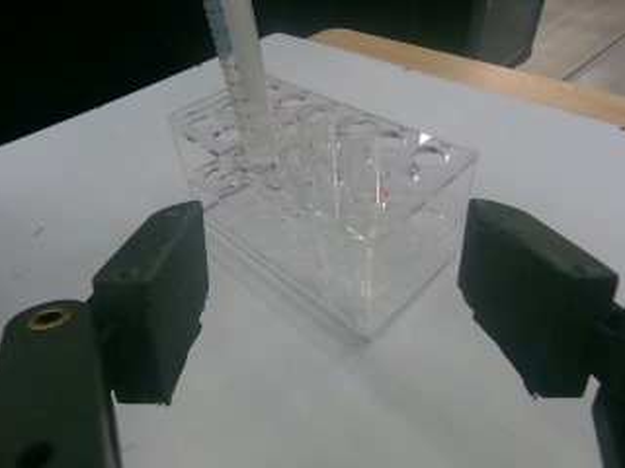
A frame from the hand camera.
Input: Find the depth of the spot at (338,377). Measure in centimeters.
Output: 20.0cm.
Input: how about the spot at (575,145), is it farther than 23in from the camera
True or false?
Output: False.
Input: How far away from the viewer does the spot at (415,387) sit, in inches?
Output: 7.7in.
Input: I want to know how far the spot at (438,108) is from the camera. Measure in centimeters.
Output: 37.6cm.
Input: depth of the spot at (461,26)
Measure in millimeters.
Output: 1339mm.
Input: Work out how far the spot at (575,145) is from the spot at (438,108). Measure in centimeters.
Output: 11.1cm.
